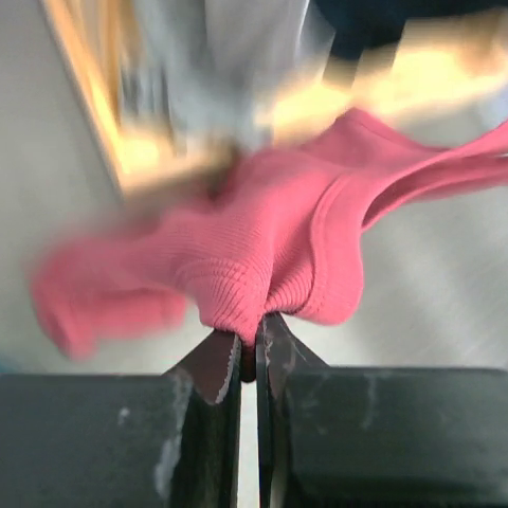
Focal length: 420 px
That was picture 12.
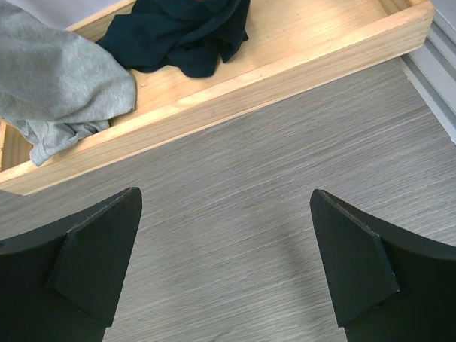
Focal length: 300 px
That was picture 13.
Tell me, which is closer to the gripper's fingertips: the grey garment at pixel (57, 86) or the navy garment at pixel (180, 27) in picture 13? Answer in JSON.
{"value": "navy garment"}
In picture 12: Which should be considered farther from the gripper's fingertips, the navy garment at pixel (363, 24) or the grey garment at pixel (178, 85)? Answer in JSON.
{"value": "navy garment"}
